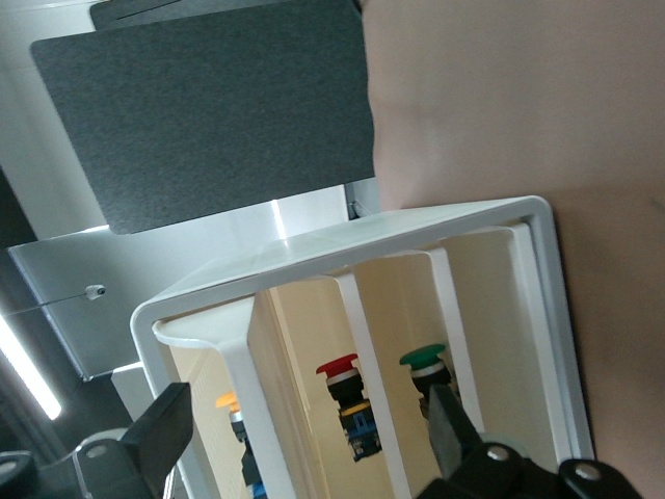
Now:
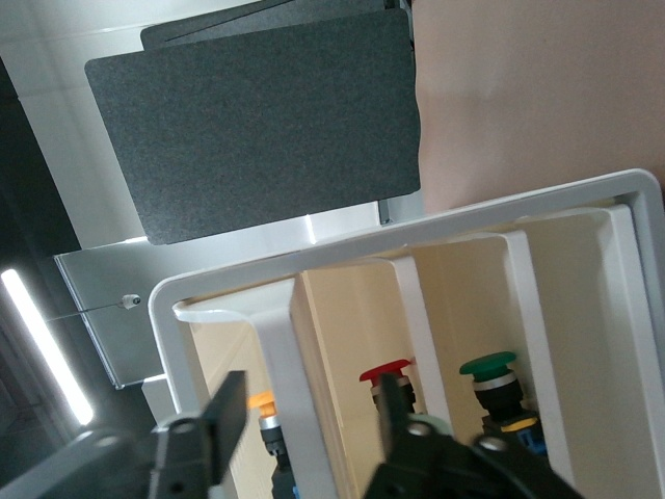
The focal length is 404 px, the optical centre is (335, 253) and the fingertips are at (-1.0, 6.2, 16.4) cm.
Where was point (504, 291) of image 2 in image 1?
[433, 295]
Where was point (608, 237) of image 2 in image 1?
[514, 249]
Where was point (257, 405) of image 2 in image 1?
[226, 404]
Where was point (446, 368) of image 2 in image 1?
[385, 361]
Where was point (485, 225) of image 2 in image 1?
[412, 244]
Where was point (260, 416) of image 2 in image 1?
[230, 411]
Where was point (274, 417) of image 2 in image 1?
[240, 412]
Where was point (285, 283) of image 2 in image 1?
[246, 303]
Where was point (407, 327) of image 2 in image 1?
[351, 331]
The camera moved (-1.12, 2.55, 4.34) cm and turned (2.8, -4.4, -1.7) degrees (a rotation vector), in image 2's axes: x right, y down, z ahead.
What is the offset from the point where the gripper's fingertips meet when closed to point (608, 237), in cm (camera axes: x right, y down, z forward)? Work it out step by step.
In image 1: (514, 249)
Lens distortion: small
Without the rotation = (514, 249) rotated by (-2.8, 4.4, 1.7) degrees = (552, 275)
Parallax in x = 552 - 608 = -56 px
Pixels from centre = 552 - 335 = 217 px
Depth = (focal length * move right - pixels from centre * move ahead) / parallax = (404 * (-1.12) - 217 * 4.34) / (-56) = (-452.48 - 941.78) / (-56) = -1394.26 / (-56) = 24.9 cm
Right of the camera = (x - centre x) * depth / focal length = (608 - 335) * 24.9 / 404 = 16.8 cm
Down from the camera = (y - centre y) * depth / focal length = (237 - 253) * 24.9 / 404 = -1.0 cm
From the fingertips = (right, down, depth) - fingertips = (16.8, -1.0, 24.9) - (-1.0, 6.2, 16.4) = (17.8, -7.2, 8.5) cm
Would closing now pinch that exact spot? no
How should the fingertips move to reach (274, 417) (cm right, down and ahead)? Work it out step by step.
In image 1: (240, 412)
Lens distortion: small, but the shift is too small to rely on once the turn is undone
Depth by eye ≈ 20.2 cm
Right of the camera = (x - centre x) * depth / focal length = (274 - 335) * 20.2 / 404 = -3.1 cm
Down from the camera = (y - centre y) * depth / focal length = (417 - 253) * 20.2 / 404 = 8.2 cm
From the fingertips = (right, down, depth) - fingertips = (-3.1, 8.2, 20.2) - (-1.0, 6.2, 16.4) = (-2.1, 2.0, 3.8) cm
Would closing now pinch that exact spot? no
